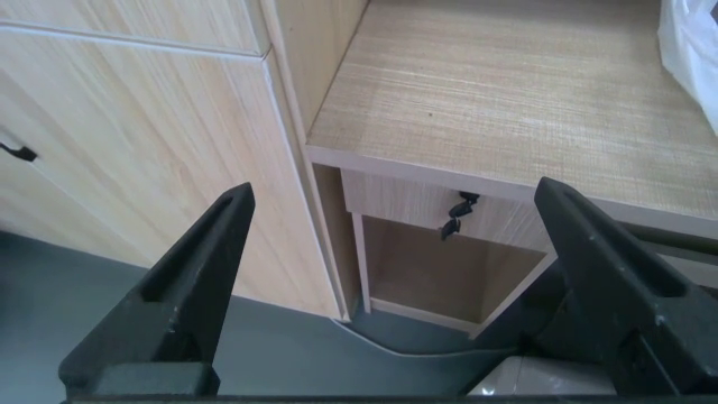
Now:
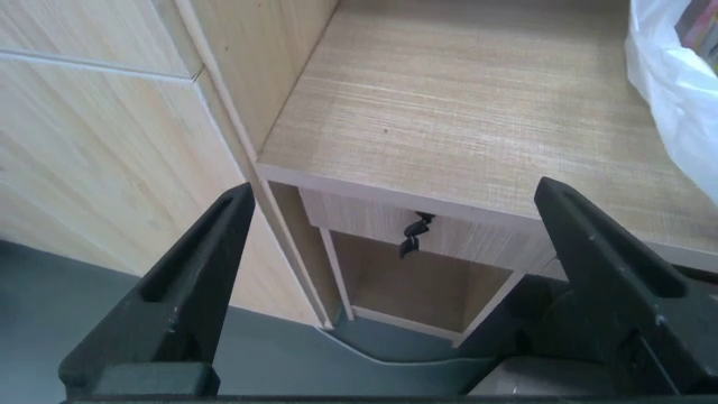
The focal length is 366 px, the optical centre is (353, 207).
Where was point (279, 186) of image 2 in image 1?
[323, 169]
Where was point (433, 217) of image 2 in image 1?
[478, 197]
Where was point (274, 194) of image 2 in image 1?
[316, 177]
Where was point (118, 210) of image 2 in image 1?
[152, 198]
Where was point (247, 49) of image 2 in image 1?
[305, 32]
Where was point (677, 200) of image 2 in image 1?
out of view
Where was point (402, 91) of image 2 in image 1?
[442, 77]
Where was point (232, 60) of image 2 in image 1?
[294, 40]
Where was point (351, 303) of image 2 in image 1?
[370, 295]
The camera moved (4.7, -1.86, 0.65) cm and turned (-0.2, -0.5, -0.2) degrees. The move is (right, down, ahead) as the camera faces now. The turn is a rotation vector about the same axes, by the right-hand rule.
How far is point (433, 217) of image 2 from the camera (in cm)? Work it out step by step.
In image 1: (478, 197)
Lens distortion: small
Without the rotation = (478, 197) rotated by (0.2, 0.5, 0.2) degrees = (482, 196)
Disparity in x = 482 - 433 = 49 px
Pixels from centre = 482 - 353 = 129 px
Depth = (focal length × move right - pixels from centre × move ahead) / disparity = (366 × 4.7 - 129 × 0.65) / 49 = (1720.2 - 83.85) / 49 = 1636.35 / 49 = 33.4 cm
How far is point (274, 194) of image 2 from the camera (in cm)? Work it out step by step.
In image 1: (316, 177)
Lens distortion: small
Without the rotation = (316, 177) rotated by (0.2, 0.5, 0.2) degrees = (319, 176)
Disparity in x = 319 - 274 = 45 px
Pixels from centre = 319 - 353 = -34 px
Depth = (focal length × move right - pixels from centre × move ahead) / disparity = (366 × 4.7 - (-34) × 0.65) / 45 = (1720.2 - (-22.1)) / 45 = 1742.3 / 45 = 38.7 cm
